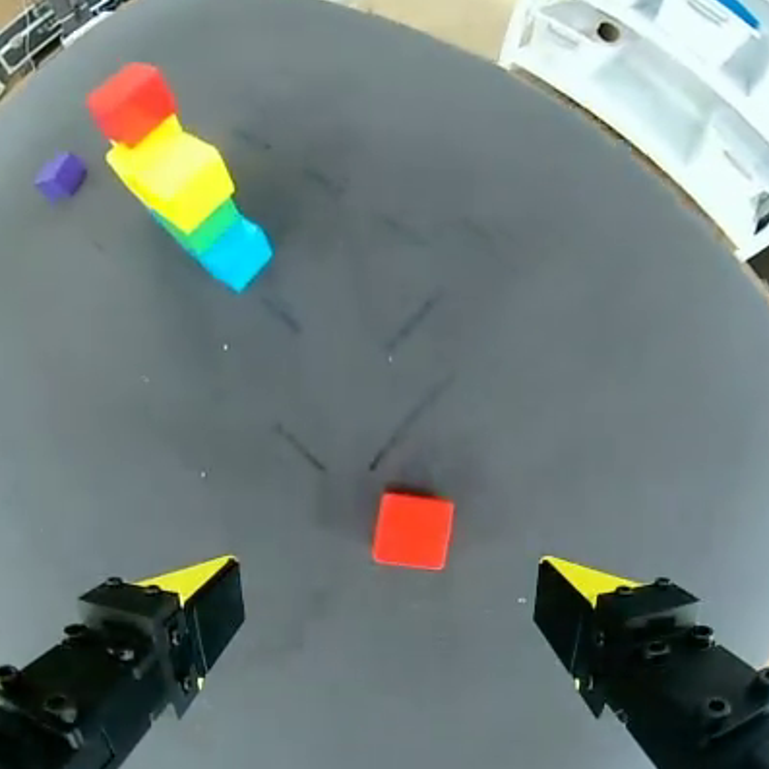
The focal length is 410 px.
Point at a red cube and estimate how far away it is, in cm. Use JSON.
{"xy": [415, 522], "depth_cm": 16.6}
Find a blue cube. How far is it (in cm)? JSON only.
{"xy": [239, 254], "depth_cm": 18.8}
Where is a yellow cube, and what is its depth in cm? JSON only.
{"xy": [173, 171], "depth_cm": 12.4}
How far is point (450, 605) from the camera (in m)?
0.192
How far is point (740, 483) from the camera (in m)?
0.211
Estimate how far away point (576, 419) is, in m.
0.210
